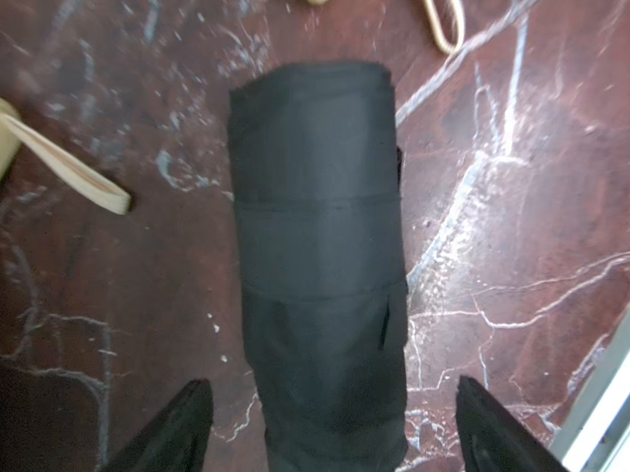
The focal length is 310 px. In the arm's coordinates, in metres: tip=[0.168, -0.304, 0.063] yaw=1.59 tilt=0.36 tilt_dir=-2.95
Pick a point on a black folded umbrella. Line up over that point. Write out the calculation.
Black folded umbrella: at (315, 228)
Where the gripper would land: (332, 380)
Offset right in the picture ≈ -0.005 m
Offset up in the picture ≈ 0.047 m
Picture right, in the arm's axes = (cos(yaw), sin(yaw)) = (cos(1.59), sin(1.59)) = (-0.019, 1.000)
Picture up, in the arm's axes = (-sin(yaw), cos(yaw)) = (-1.000, -0.019)
Move = offset right × picture right + offset up × picture up = -0.005 × (-0.019, 1.000) + 0.047 × (-1.000, -0.019) = (-0.047, -0.006) m
Goal = tip + move = (0.168, -0.304) + (-0.047, -0.006) = (0.121, -0.310) m
Distance to move = √((-0.047)² + (-0.006)²) = 0.047 m
Lined up before moving (within 0.02 m)? 0.047 ≥ 0.02, so no
